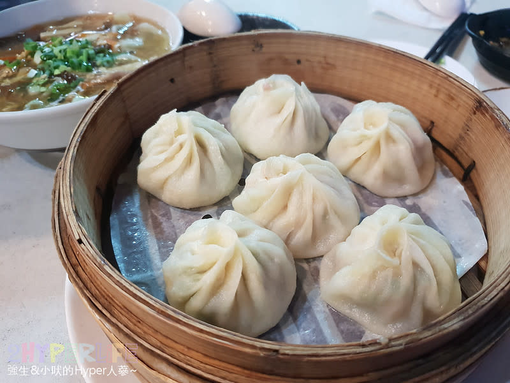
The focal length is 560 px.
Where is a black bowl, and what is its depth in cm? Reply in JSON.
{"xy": [250, 25], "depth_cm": 48.8}
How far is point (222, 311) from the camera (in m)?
0.29
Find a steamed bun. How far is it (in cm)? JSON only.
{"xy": [391, 274], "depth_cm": 29.4}
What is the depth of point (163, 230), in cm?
32.8
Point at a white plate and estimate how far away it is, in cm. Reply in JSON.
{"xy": [423, 52], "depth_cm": 46.3}
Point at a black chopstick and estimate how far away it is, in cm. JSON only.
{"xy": [448, 38], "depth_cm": 46.7}
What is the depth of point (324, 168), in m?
0.34
